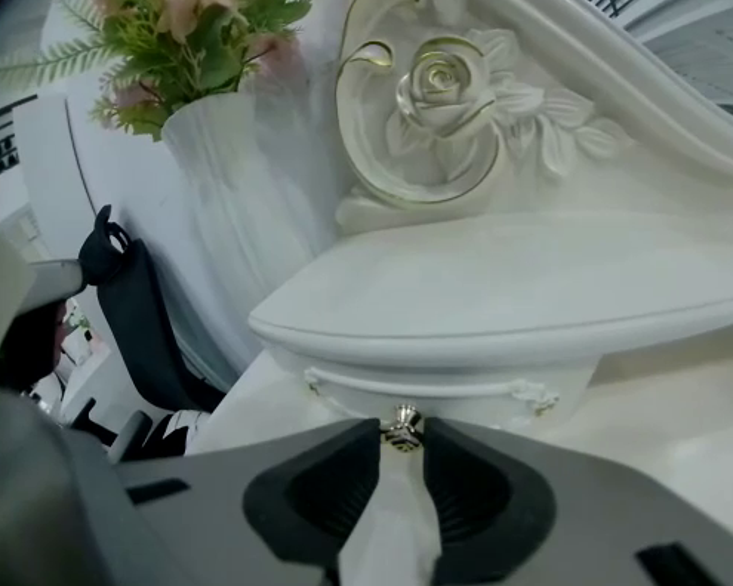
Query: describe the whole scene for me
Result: A gripper with black fingertips is in front of a white piece of furniture with a carved rose and gold trim. A white vase with pink flowers and green leaves stands to the left. Behind it there's what looks like a black office chair in a bright room.
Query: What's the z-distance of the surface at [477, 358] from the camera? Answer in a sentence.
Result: The scene depth at the surface at [477, 358] is 6.5 cm.
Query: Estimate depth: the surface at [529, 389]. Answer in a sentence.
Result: Looking through the camera, the surface at [529, 389] is about 8.4 cm away.
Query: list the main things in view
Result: white carved furniture, small metallic knob, vase, flowers, black chair, gripper
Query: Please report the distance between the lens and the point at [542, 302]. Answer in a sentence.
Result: Relative to the camera, the point at [542, 302] sits at a depth of 6.6 cm.
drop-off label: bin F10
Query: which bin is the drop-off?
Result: The drop-off is bin F10.
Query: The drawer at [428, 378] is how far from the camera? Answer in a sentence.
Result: Along the camera's viewing axis, the drawer at [428, 378] is 9.5 cm out.
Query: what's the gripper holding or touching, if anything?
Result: a small shiny metallic knob between the fingertips
